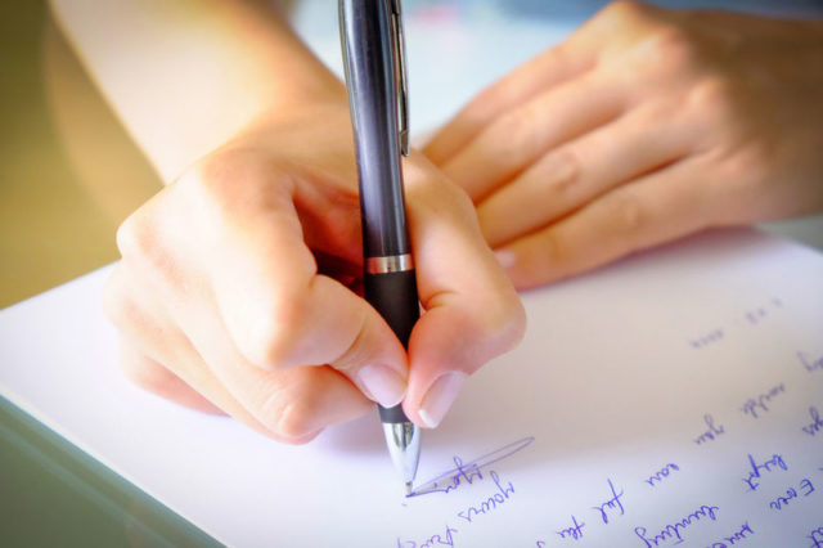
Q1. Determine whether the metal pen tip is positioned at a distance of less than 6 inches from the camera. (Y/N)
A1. N

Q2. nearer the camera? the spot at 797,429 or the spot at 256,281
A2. the spot at 256,281

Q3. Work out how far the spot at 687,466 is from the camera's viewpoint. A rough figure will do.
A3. approximately 9 inches

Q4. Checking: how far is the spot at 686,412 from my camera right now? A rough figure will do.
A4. approximately 10 inches

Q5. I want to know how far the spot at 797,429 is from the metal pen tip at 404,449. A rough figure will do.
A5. approximately 4 inches

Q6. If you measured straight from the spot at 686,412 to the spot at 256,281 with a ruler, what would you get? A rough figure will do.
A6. approximately 5 inches

